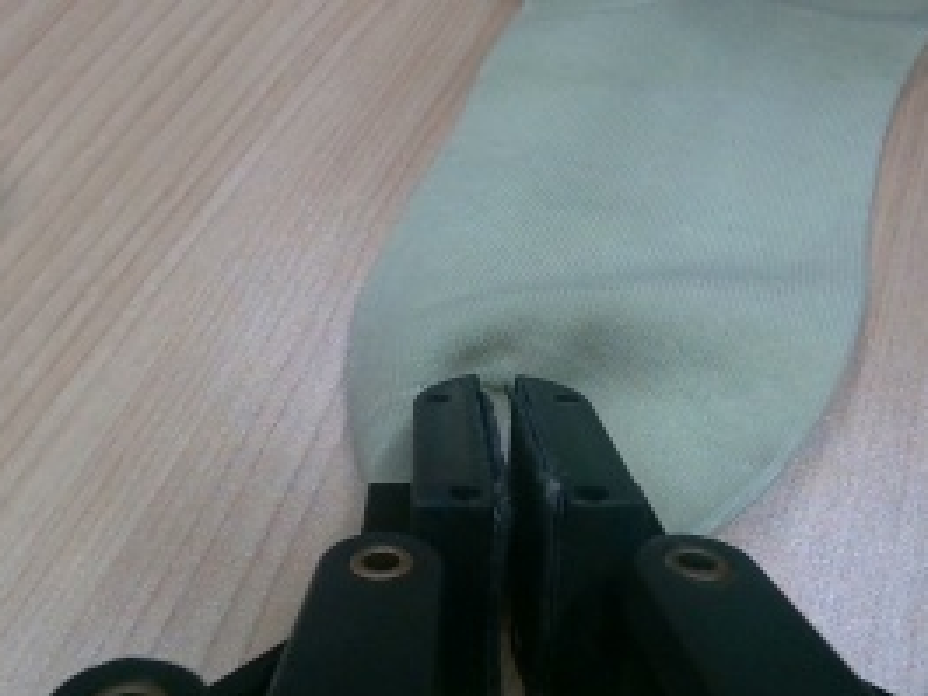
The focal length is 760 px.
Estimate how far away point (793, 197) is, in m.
0.127
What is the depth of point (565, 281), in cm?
11.3
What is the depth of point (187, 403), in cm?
12.3
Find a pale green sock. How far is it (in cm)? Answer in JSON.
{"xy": [628, 253], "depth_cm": 11.8}
